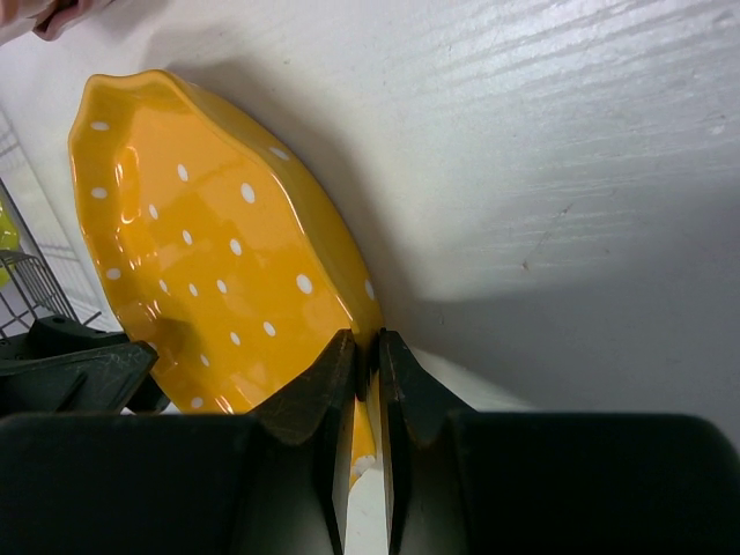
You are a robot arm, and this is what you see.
Operator: Can you tell how far the surface at (286, 298) is from the camera, in inches? Digits only.
Robot: 6.9
Operator: Estimate the distance from the camera to the surface at (535, 304). Give it in inches. Digits only.
Robot: 4.4
Operator: Estimate, in the real 3D scene, the distance from the plate located at (209, 256) to the surface at (158, 162). Give it in inches. Digits only.
Robot: 1.8
Operator: If I'm looking through this camera, how far away is the plate located at (209, 256), in inches? Digits only.
Robot: 7.9
Operator: How far into the scene is the surface at (158, 162), counting from the camera, in inches? Digits only.
Robot: 7.7
